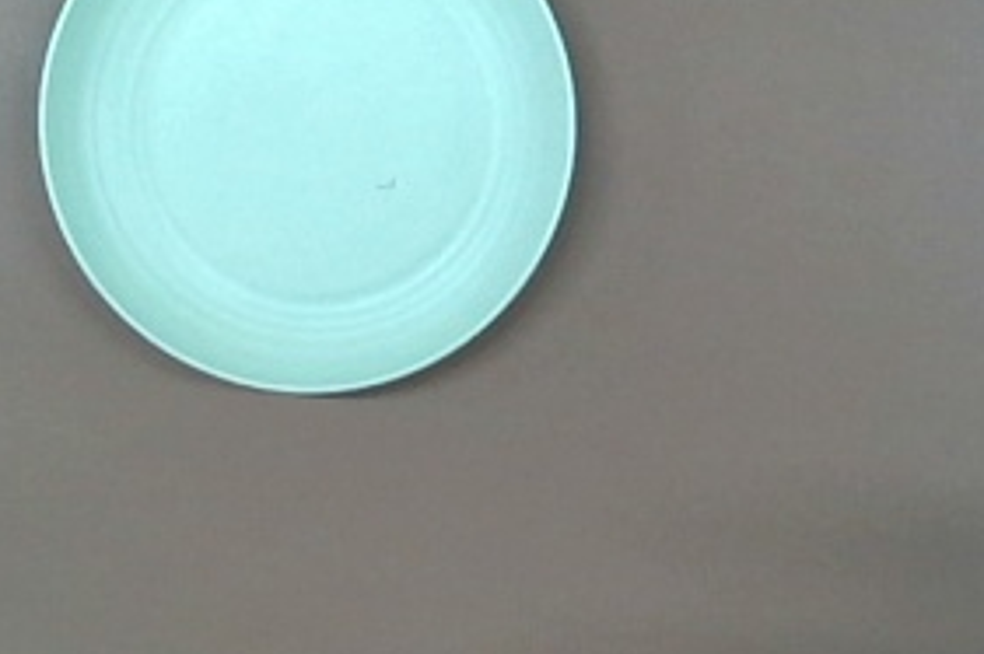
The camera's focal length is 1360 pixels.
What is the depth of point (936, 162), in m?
0.59
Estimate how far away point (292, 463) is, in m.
0.61
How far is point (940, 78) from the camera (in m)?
0.59
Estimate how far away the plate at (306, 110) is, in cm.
57.8
